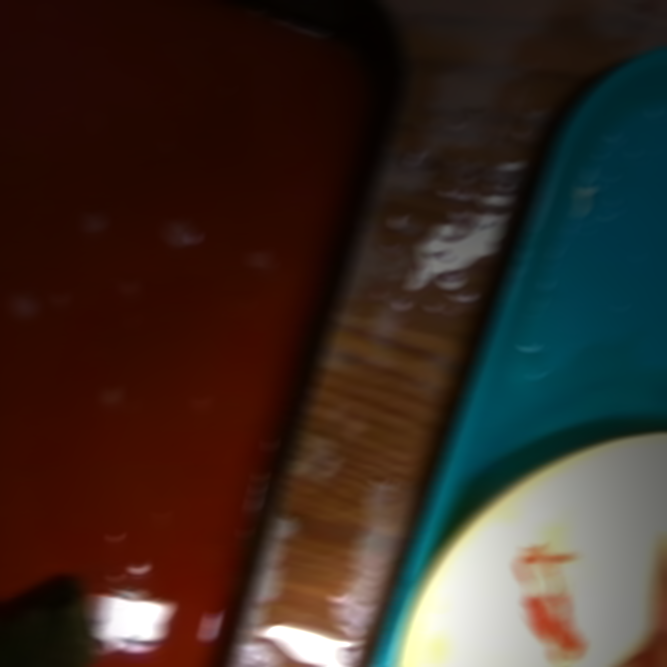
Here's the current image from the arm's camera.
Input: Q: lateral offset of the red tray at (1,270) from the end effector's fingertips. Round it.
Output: 0.13 m to the left.
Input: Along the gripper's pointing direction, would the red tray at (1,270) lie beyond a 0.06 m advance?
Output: Yes.
